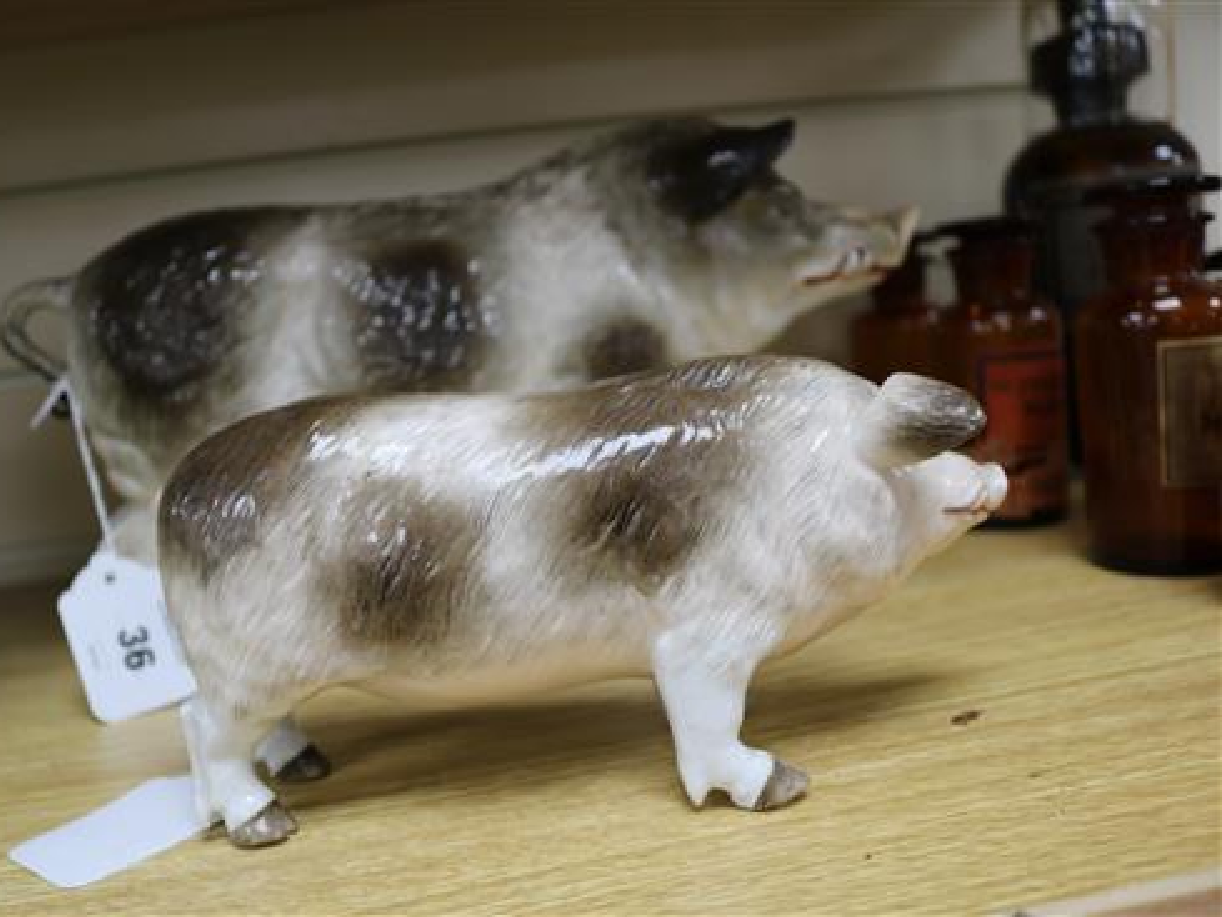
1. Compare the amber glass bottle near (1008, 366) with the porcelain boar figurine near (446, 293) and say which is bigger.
the porcelain boar figurine
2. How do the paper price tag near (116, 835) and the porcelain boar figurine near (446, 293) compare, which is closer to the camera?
the paper price tag
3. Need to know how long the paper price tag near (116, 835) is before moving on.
1.6 inches
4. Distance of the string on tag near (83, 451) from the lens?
21.7 inches
